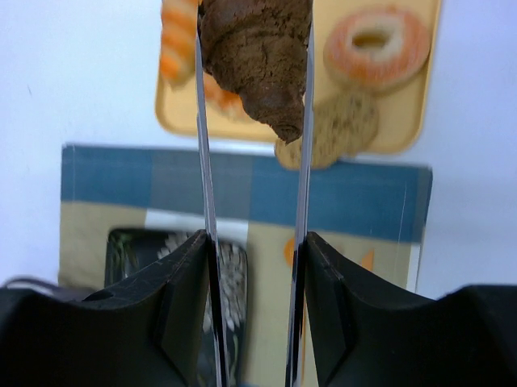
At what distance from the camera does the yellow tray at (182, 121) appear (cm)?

Close to 39.5 cm.

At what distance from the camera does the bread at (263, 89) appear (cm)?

Close to 16.0 cm.

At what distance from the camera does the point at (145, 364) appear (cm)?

Close to 6.6 cm.

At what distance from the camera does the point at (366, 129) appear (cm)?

Close to 31.1 cm.

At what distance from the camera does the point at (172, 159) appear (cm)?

Close to 40.2 cm.

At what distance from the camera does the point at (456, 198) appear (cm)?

Close to 31.5 cm.

